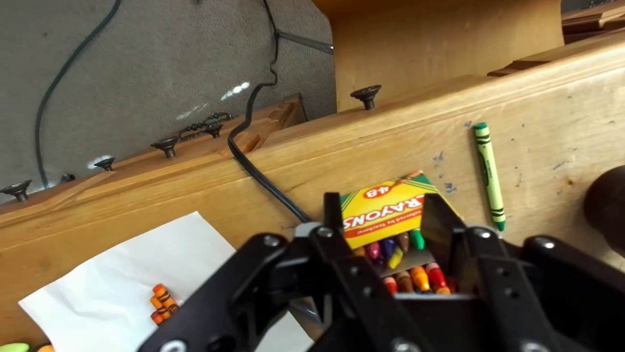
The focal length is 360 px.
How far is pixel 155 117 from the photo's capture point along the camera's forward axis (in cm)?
103.4

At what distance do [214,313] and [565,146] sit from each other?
0.927 ft

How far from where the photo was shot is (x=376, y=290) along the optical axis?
3.52 inches

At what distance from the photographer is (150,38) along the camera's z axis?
0.969m

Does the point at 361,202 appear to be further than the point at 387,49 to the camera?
No

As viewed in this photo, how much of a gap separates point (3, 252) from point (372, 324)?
36.3 centimetres

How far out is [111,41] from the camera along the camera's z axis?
3.197ft

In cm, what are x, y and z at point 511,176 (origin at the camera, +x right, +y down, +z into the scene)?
(15.1, 0.0, 27.5)

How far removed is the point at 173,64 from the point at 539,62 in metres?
0.916

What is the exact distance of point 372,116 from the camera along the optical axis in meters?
0.278

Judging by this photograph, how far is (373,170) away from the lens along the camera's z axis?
0.275m

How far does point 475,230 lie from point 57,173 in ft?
4.218

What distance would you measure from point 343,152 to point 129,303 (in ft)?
0.750

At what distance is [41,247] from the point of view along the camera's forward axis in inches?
11.95

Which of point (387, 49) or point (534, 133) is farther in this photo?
point (387, 49)

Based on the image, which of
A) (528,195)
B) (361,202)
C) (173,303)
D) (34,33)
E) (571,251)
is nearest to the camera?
(571,251)

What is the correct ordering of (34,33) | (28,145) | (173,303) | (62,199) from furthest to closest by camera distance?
1. (28,145)
2. (34,33)
3. (62,199)
4. (173,303)

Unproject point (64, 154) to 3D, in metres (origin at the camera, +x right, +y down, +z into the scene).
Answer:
(-0.754, -0.069, 1.076)

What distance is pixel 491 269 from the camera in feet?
0.320

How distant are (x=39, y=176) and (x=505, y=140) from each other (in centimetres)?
129.2

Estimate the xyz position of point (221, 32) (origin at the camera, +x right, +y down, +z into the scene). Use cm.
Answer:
(-25.0, -38.8, 95.8)

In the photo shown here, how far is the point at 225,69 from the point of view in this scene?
98.6 cm
